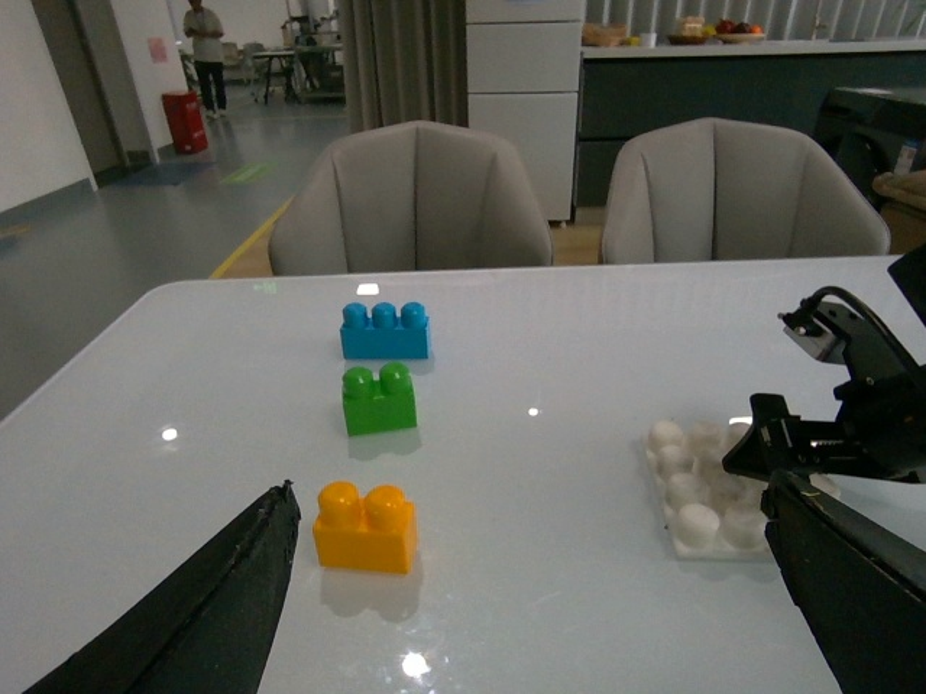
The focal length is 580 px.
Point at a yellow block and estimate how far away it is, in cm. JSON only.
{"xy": [366, 528], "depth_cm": 38.1}
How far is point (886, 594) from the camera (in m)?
0.074
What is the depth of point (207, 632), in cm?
7.2
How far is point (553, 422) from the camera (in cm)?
54.3
